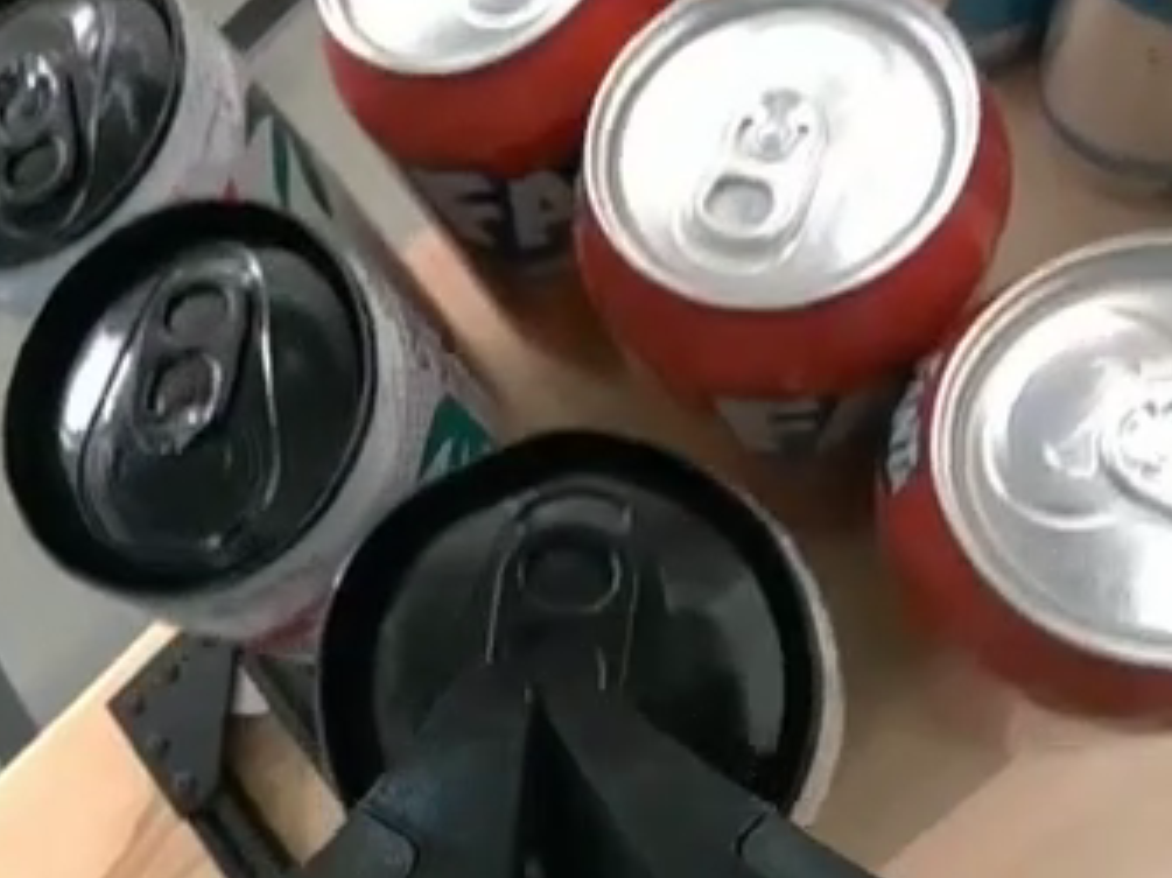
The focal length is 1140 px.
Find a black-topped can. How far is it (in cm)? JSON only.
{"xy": [246, 397], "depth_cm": 14.1}
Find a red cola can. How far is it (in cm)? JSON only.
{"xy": [1170, 473], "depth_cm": 13.3}
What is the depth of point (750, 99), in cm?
16.3
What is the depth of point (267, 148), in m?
0.176
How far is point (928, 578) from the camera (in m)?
0.150
